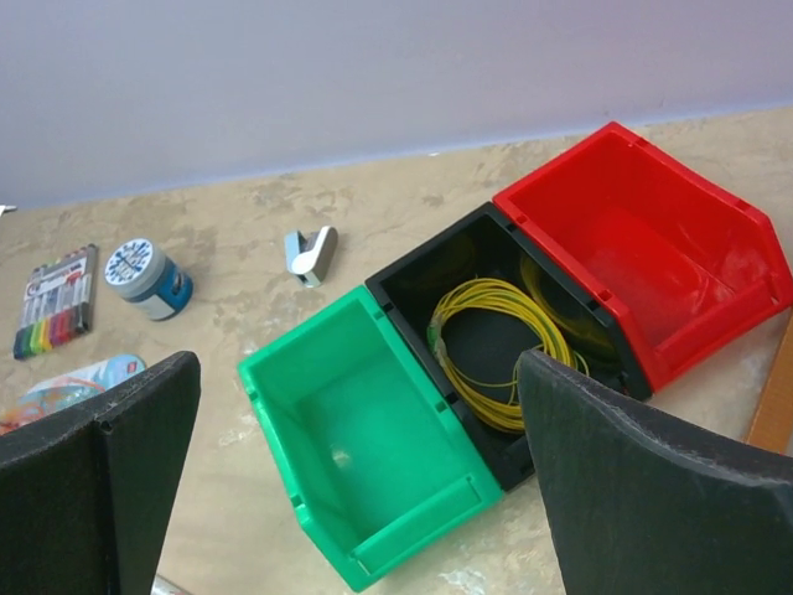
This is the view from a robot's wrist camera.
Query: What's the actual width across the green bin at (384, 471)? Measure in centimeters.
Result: It's about 11.9 centimeters across.
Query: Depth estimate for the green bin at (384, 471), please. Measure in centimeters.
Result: 42.2 centimeters, roughly.
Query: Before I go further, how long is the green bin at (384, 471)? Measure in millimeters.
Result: It's about 183 millimeters long.
